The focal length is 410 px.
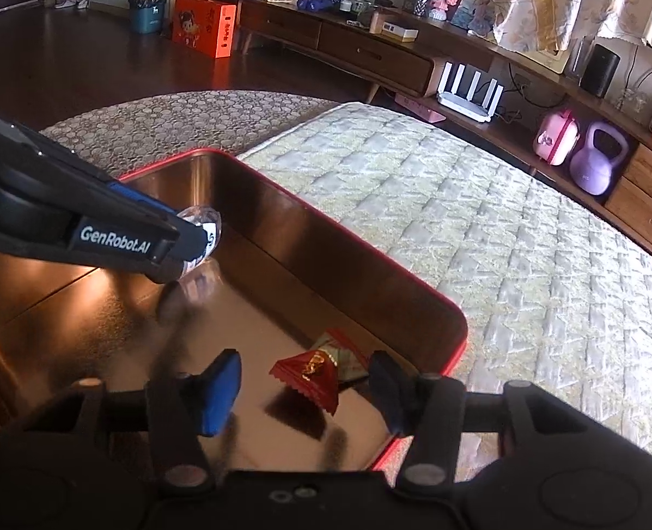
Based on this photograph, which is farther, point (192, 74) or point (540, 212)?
point (192, 74)

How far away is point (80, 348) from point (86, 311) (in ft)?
0.080

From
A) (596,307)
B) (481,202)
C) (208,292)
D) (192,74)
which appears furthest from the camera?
(192,74)

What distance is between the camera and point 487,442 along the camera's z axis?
0.195 m

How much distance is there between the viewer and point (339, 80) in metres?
1.869

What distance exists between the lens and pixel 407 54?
1481 mm

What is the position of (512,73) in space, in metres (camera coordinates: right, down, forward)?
(0.815, -0.823, 1.481)

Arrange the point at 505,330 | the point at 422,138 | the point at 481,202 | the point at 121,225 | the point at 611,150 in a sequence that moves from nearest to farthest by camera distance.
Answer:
the point at 121,225
the point at 505,330
the point at 481,202
the point at 422,138
the point at 611,150

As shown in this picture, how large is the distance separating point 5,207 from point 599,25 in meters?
1.723

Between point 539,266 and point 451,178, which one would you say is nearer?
point 539,266

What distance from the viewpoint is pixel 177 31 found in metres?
2.029

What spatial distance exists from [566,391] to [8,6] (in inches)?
224.36

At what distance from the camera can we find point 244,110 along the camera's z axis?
0.428m

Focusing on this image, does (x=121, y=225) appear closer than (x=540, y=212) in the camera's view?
Yes

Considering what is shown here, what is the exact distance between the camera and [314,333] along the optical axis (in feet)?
0.723

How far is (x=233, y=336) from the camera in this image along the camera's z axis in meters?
0.209

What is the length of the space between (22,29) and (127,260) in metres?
3.963

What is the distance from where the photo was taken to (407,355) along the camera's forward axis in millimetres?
208

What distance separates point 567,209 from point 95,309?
47.2cm

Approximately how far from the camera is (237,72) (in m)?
1.802

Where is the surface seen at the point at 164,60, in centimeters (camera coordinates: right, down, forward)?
(-85.5, -110.5, 186.1)

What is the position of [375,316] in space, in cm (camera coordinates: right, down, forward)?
(2.6, 2.7, 21.3)

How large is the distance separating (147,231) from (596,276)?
0.383 m
